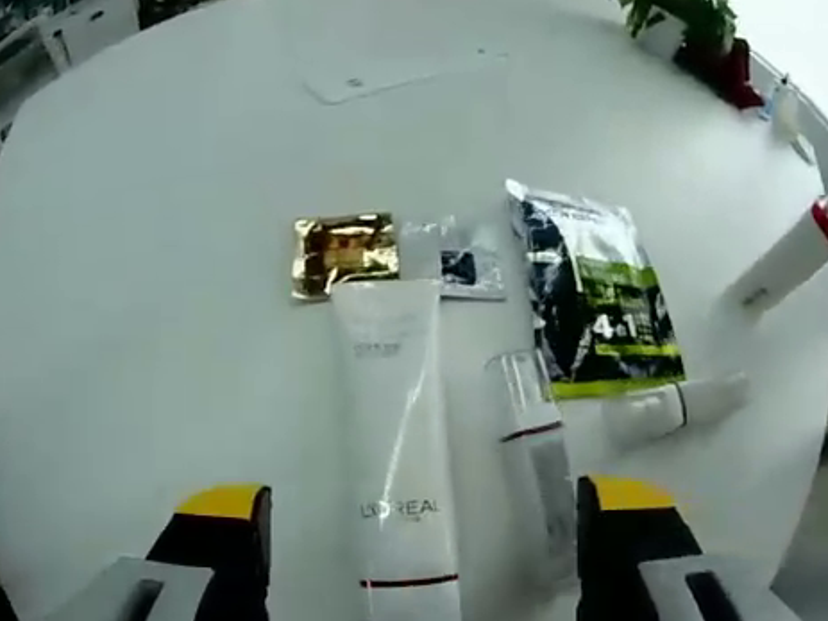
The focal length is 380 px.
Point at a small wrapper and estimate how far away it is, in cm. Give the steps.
Location: (351, 247)
Endpoints: (293, 261), (396, 252)
Apparent size = √((396 − 293)² + (261 − 252)²) = 103 px
Physical size ≈ 6.4 cm
Distance from the camera = focal length × physical size / apparent size = 380 × 6.4 / 103 = 23.6 cm
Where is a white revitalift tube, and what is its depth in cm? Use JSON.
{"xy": [387, 319], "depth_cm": 20.3}
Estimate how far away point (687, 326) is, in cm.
23.7
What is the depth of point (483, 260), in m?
0.237
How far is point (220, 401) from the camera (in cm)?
17.7
